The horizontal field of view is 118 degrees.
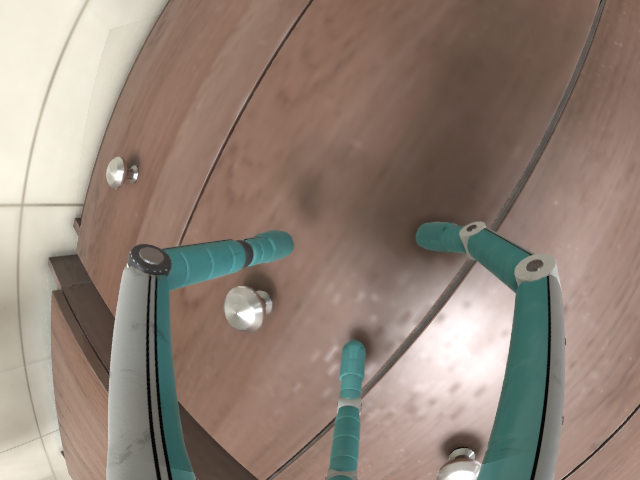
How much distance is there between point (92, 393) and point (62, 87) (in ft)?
1.403

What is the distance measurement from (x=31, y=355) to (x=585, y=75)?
93.0 centimetres

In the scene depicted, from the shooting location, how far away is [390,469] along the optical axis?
0.653 feet

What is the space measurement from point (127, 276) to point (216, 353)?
210 millimetres

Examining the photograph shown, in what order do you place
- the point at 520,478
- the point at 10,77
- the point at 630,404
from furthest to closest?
the point at 10,77 > the point at 630,404 > the point at 520,478

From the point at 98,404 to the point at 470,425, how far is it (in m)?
0.456

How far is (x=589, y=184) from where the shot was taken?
0.138 metres

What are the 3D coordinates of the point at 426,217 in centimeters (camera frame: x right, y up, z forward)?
(6.5, 1.4, 18.2)

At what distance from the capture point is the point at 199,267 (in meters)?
0.103

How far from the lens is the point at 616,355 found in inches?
5.11

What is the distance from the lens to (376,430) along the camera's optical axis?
0.665ft

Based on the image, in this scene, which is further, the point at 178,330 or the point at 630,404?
the point at 178,330

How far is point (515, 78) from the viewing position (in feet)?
0.496

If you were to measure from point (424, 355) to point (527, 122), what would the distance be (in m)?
0.162

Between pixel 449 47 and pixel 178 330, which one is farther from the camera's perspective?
pixel 178 330

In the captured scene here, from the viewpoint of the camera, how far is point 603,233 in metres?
0.135

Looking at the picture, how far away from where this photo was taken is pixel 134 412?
4.4cm

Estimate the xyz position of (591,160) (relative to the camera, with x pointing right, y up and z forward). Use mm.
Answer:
(167, 49, 135)

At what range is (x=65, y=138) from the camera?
0.330 meters

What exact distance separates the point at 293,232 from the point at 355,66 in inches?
4.98

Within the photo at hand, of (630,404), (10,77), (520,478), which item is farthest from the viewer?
(10,77)

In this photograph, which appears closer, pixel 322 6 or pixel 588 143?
pixel 588 143

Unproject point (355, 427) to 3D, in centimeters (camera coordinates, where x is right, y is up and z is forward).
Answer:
(1.9, -9.9, 14.3)
